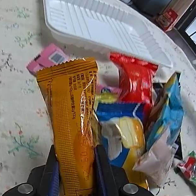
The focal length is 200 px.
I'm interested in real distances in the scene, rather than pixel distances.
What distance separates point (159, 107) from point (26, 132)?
0.480 feet

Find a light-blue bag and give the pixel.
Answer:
[165, 117]

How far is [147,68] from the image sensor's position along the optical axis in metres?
0.282

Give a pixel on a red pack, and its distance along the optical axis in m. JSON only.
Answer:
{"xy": [135, 82], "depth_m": 0.252}

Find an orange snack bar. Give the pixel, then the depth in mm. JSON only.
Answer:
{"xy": [72, 117], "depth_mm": 107}

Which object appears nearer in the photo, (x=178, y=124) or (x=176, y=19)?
(x=178, y=124)

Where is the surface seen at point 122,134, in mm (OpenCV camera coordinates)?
(24, 36, 188)

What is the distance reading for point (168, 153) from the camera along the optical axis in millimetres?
157

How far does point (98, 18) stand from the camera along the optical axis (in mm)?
427

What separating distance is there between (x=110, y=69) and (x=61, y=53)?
3.96 inches

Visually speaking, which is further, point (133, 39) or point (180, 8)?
point (180, 8)

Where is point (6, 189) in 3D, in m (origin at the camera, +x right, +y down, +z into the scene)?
(-0.077, 0.079, 0.141)

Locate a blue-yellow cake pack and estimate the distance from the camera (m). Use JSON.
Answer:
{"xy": [121, 133], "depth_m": 0.188}

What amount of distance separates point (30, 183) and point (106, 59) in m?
0.279

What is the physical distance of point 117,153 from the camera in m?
0.181

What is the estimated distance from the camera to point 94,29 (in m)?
0.385

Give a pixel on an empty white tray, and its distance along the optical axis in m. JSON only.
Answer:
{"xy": [99, 25], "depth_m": 0.407}

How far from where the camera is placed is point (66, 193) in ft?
0.307

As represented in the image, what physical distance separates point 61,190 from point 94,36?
0.316 m

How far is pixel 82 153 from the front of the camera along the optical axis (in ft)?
0.331

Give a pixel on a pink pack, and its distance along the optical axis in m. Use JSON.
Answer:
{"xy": [48, 57], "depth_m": 0.244}

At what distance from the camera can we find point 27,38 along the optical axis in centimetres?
27.4

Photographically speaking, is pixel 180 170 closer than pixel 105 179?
No
